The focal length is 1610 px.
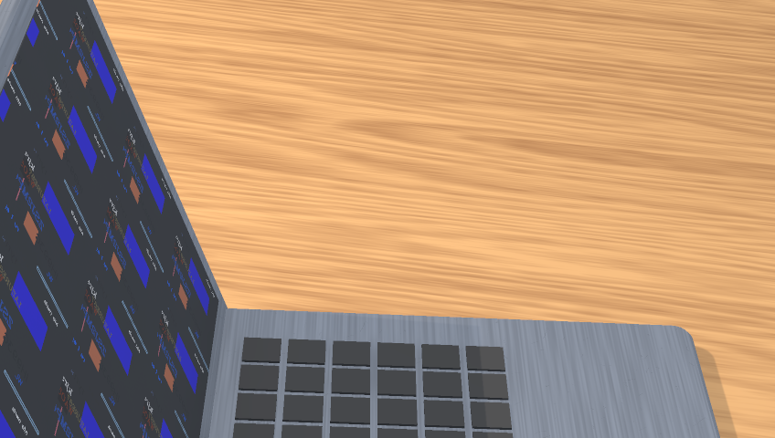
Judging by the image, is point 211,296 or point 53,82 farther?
point 211,296

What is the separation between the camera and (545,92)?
923mm

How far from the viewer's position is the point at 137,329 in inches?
22.87

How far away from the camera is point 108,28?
3.157 ft

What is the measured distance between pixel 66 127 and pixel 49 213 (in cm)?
4.8

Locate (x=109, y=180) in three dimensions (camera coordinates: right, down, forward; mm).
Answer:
(-102, -14, 592)

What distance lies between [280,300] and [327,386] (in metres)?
0.081

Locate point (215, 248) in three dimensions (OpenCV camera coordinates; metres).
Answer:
(-0.082, 0.014, 0.769)

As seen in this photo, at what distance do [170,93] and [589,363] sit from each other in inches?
12.71

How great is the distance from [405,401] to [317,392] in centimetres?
3.6

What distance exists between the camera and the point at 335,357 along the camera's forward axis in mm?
681

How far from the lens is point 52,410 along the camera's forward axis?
48.4 cm

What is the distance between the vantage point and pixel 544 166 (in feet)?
2.793

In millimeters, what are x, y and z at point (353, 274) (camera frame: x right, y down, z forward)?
(-16, 26, 757)

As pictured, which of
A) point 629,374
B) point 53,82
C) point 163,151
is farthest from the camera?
point 163,151

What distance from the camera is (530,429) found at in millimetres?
649

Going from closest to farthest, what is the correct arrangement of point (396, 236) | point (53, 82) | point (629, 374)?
point (53, 82) → point (629, 374) → point (396, 236)

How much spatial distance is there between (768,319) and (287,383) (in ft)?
0.760

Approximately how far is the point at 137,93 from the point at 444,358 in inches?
11.67

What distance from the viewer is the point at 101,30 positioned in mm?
632

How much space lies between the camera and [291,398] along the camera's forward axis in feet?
2.153

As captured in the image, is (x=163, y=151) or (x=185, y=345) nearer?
(x=185, y=345)

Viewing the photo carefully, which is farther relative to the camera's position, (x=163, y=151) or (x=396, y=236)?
(x=163, y=151)
